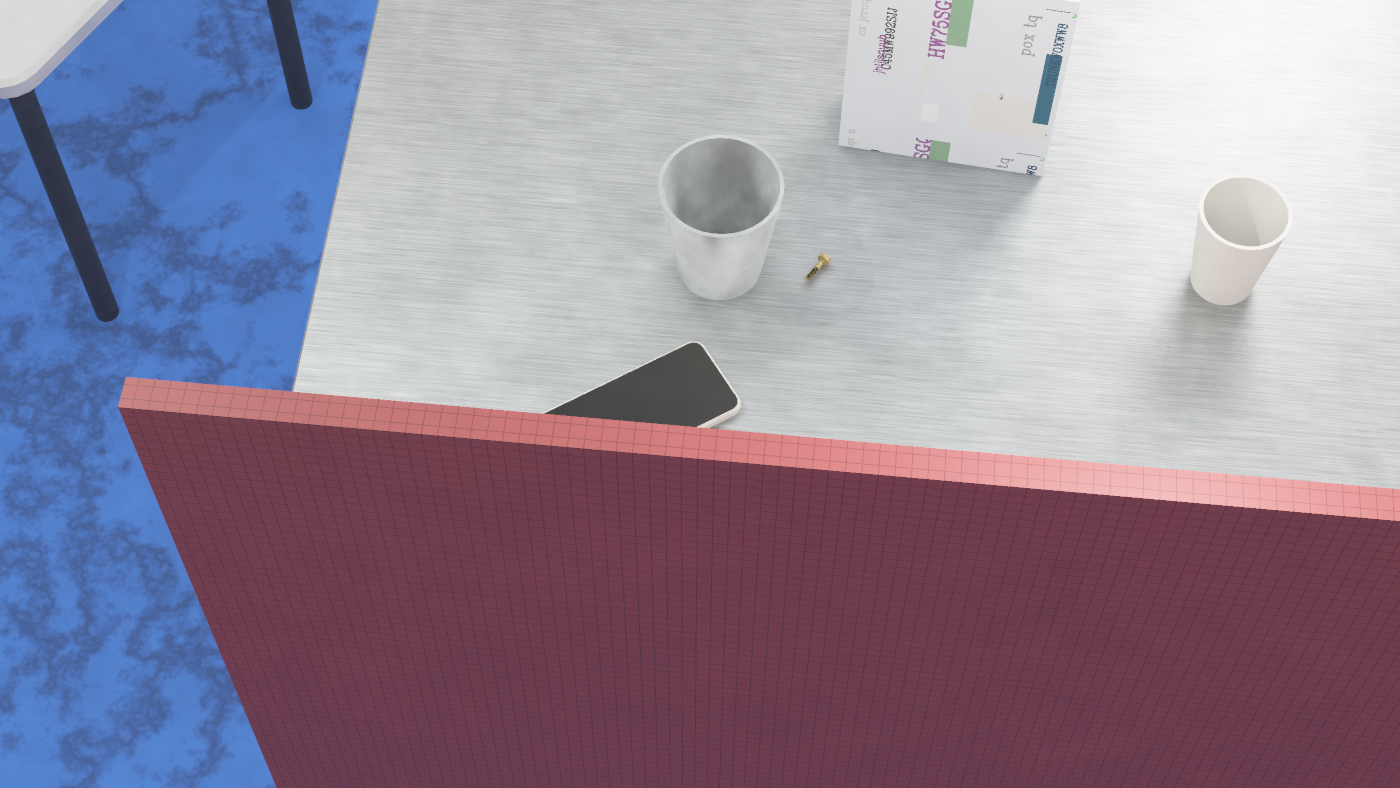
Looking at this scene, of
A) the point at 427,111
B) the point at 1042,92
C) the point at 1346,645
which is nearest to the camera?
the point at 1346,645

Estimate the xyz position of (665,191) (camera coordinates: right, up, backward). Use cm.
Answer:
(-2.5, 14.6, -166.5)

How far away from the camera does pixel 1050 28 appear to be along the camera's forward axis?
163.4 cm

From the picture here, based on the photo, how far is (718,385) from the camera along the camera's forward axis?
1673mm

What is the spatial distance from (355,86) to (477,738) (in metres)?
1.456

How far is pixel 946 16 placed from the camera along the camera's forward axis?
1.643 metres

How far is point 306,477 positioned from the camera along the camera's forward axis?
1.344m

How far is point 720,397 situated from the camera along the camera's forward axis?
166.8 centimetres

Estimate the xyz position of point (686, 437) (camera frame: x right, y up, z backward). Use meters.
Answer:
(-0.008, -0.024, -1.286)

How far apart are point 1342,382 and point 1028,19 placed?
1.163ft

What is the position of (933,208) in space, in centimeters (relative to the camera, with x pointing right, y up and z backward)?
(17.9, 14.2, -176.5)

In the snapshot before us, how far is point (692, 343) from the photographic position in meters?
1.691

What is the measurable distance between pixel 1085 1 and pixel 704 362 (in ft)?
1.536

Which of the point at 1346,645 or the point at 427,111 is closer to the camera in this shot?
the point at 1346,645

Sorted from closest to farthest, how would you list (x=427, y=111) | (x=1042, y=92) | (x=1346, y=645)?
(x=1346, y=645), (x=1042, y=92), (x=427, y=111)

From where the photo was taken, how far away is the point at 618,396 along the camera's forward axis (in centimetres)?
166.8

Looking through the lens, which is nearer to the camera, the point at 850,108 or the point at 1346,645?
the point at 1346,645

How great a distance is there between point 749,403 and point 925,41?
0.292 meters

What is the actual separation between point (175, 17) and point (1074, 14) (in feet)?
5.543

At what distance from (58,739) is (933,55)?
1.330 metres

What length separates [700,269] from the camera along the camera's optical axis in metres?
1.680

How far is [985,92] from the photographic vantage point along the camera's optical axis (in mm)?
1707

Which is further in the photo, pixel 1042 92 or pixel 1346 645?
pixel 1042 92
